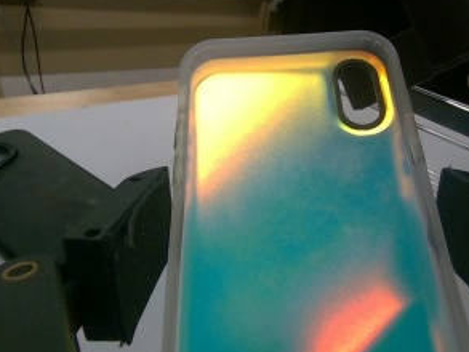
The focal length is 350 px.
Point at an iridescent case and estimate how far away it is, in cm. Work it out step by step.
Location: (311, 292)
Edge pixels: (175, 203), (432, 203)
Span in pixels = 432 - 175 = 257 px
Actual span ≈ 6.4 cm
Depth = focal length × actual span / span in pixels = 350 × 6.4 / 257 = 8.7 cm
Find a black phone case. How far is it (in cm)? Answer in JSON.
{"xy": [16, 188], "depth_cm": 23.1}
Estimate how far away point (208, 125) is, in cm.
9.7
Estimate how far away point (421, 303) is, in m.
0.077
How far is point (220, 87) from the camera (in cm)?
10.1
